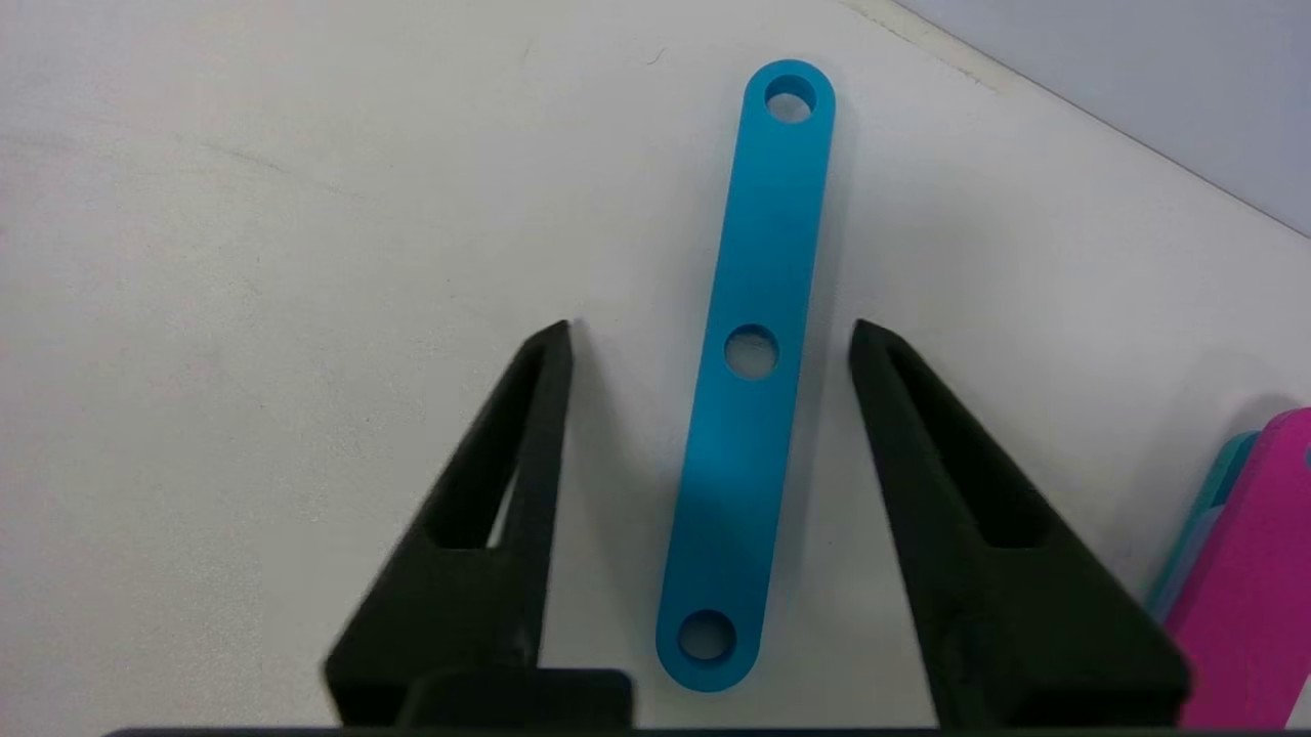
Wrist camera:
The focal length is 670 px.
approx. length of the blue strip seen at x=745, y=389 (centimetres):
11.8
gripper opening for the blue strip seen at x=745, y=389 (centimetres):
1.8
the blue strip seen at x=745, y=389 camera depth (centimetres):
12.1
